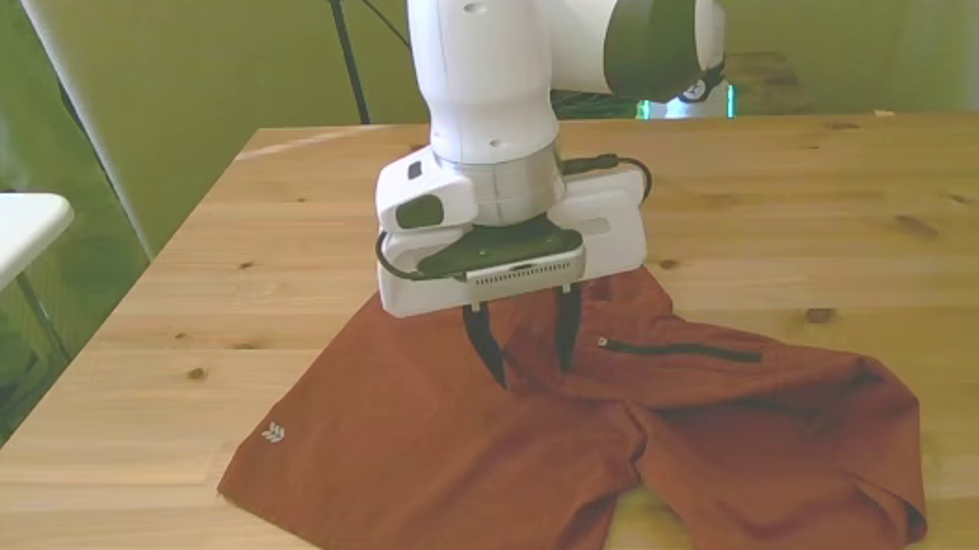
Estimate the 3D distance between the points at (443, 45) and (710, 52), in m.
0.183
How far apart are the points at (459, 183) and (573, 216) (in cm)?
9.3
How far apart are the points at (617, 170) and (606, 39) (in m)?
0.100
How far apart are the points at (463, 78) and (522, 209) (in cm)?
9.8
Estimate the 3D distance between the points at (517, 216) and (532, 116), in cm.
6.9
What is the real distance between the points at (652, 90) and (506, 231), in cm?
13.8
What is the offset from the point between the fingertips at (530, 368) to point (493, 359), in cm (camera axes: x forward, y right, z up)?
-2.7, -2.7, 1.5
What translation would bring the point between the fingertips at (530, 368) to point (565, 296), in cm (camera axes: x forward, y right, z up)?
-4.1, 3.0, 6.7
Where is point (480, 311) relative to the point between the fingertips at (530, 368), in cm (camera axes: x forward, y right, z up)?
-5.2, -3.4, 5.8
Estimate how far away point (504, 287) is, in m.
0.532
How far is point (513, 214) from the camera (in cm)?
47.6
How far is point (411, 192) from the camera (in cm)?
47.3
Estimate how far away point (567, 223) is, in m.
0.521
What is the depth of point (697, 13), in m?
0.466
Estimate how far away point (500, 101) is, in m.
0.437
